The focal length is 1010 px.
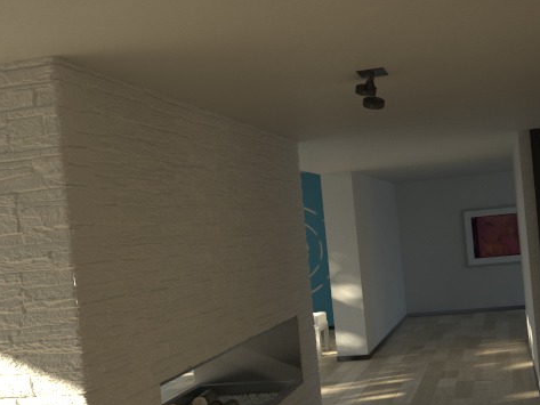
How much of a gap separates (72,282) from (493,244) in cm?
1228

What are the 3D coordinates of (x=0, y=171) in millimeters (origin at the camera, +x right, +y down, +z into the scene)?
(-804, -93, 2986)

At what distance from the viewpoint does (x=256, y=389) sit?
6083 mm

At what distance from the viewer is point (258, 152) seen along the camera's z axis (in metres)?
5.46

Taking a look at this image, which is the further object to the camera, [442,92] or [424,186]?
[424,186]

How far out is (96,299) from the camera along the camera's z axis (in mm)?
3071

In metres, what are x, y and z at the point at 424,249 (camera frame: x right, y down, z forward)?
(2.22, 0.69, 14.84)

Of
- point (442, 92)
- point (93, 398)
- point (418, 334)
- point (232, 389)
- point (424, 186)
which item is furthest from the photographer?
point (424, 186)

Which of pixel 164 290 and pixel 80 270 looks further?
pixel 164 290

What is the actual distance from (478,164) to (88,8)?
388 inches

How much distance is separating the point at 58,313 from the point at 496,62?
205 cm

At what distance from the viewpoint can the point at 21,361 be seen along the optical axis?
2.97m

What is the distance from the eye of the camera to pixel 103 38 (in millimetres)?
2798

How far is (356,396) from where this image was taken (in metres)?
8.23

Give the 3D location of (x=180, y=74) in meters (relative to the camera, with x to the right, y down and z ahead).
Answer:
(-0.31, -0.44, 3.53)

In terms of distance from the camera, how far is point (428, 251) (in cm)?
1482

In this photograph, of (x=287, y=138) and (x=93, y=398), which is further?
(x=287, y=138)

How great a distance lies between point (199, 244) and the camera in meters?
4.20

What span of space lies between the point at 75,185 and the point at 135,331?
0.61 meters

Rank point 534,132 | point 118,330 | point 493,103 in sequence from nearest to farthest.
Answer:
point 118,330 < point 493,103 < point 534,132

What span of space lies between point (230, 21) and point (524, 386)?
19.7ft

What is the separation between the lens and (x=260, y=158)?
18.0 feet

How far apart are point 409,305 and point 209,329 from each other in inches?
431
